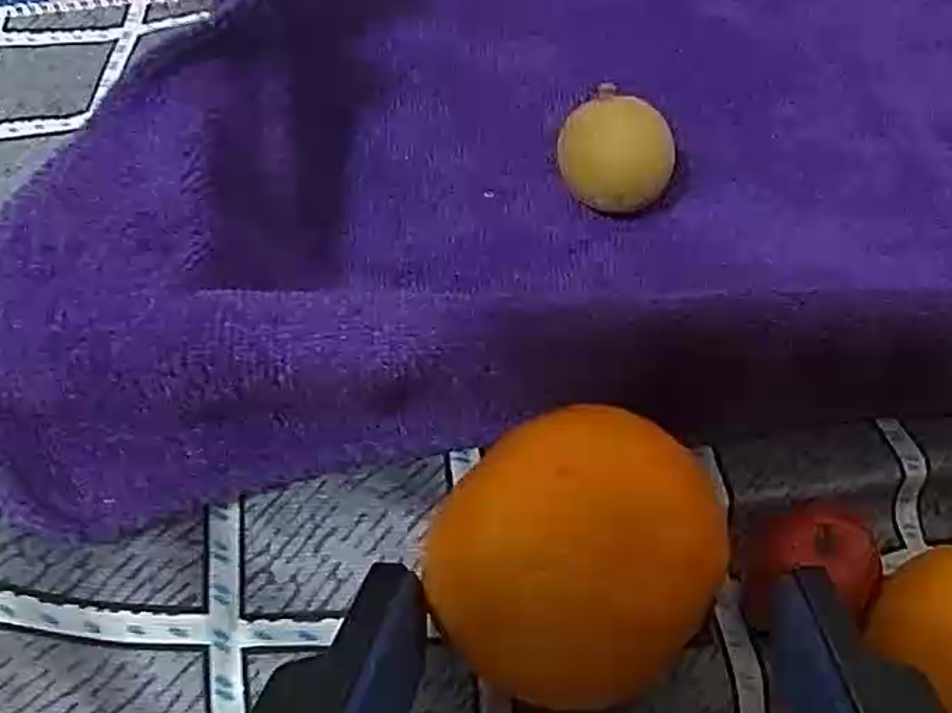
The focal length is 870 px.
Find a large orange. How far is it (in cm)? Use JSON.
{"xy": [574, 559], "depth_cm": 10.7}
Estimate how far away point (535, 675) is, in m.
0.110
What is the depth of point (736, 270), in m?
0.181
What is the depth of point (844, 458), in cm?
16.0
